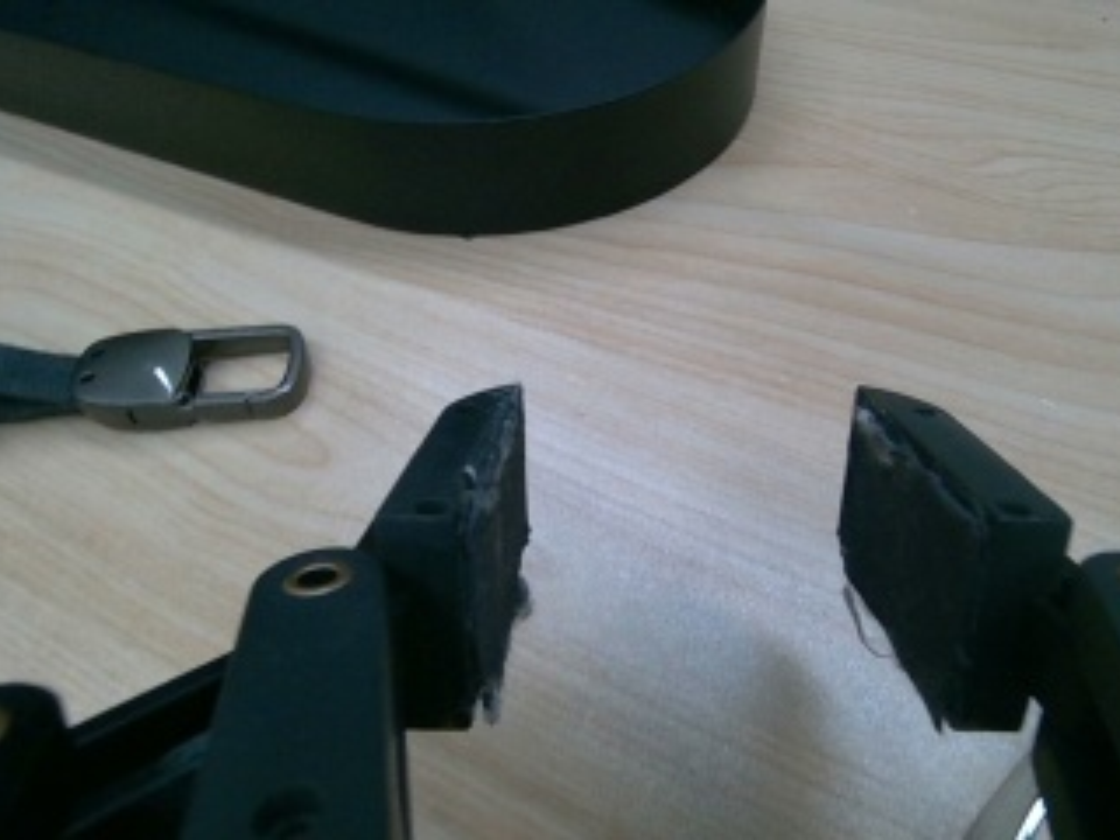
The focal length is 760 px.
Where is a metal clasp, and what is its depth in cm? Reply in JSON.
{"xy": [138, 372], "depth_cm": 14.5}
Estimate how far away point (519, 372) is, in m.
0.16
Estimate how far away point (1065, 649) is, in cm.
6.7
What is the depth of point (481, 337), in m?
0.16
